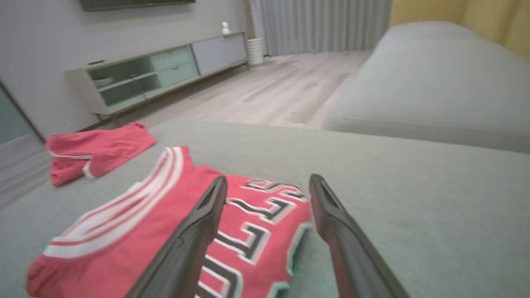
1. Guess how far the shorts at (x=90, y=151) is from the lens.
I'd estimate 34.8 cm.
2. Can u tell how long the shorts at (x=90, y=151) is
Approximately 18.0 cm.
